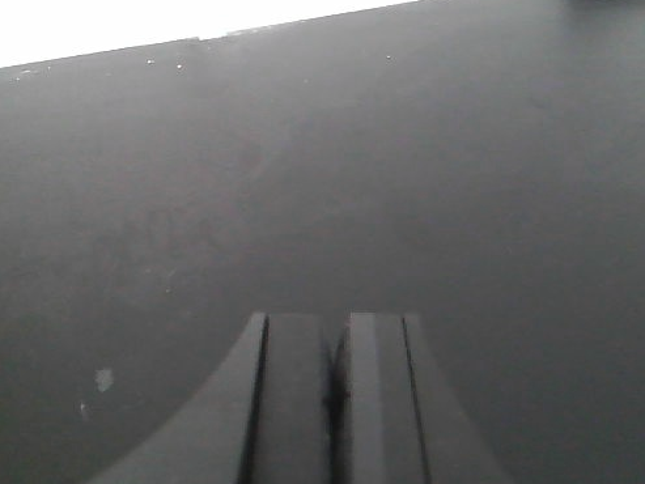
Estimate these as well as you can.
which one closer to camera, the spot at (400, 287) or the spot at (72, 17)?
The spot at (400, 287).
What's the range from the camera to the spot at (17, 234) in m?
~0.463 m.
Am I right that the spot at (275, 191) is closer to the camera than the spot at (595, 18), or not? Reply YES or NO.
YES.
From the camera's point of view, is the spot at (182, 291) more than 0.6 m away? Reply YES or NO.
NO.
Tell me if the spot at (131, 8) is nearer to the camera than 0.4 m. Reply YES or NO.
NO.
